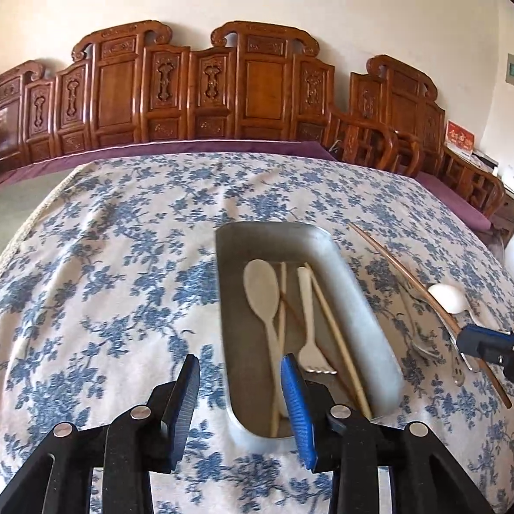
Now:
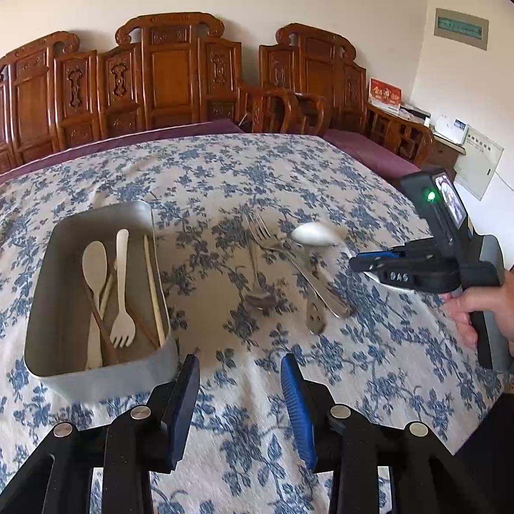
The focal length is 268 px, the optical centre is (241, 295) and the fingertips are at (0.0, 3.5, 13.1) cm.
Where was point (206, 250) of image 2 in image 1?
[368, 291]
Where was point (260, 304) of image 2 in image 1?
[422, 355]
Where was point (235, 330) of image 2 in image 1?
[407, 378]
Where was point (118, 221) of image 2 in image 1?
[285, 242]
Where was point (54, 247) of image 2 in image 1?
[215, 254]
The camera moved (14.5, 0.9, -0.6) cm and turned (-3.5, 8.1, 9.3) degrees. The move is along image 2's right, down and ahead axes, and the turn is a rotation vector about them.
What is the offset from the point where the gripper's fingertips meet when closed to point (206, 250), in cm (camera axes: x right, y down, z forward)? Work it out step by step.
Same point in image 1: (368, 291)
Lens distortion: too large to triangulate
Depth by eye ≈ 31.5 cm
Right of the camera = (x - centre x) * depth / focal length = (206 - 241) * 31.5 / 268 = -4.1 cm
Down from the camera = (y - centre y) * depth / focal length = (250 - 295) * 31.5 / 268 = -5.3 cm
Offset = (right, down, depth) - fingertips = (-4.1, -5.3, 31.5) - (0.0, 3.5, 13.1) = (-4.1, -8.8, 18.4) cm
Is that point where the fingertips would close? no
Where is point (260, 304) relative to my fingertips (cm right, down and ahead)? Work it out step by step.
Same point in image 1: (422, 355)
Lens distortion: too large to triangulate
Depth by eye ≈ 26.7 cm
Right of the camera = (x - centre x) * depth / focal length = (260 - 241) * 26.7 / 268 = 1.9 cm
Down from the camera = (y - centre y) * depth / focal length = (304 - 295) * 26.7 / 268 = 0.9 cm
Offset = (right, down, depth) - fingertips = (1.9, 0.9, 26.7) - (0.0, 3.5, 13.1) = (1.9, -2.6, 13.6) cm
Is that point where the fingertips would close? no
